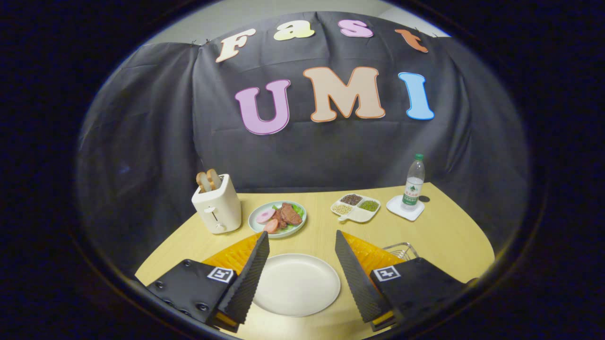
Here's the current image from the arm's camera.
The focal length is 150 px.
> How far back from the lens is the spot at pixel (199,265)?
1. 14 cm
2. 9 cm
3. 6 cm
3. 6 cm
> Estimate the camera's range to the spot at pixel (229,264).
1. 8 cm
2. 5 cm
1. 8 cm
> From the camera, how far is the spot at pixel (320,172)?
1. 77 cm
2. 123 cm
1. 77 cm
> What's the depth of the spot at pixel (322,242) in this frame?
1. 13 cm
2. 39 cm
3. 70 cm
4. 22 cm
2. 39 cm
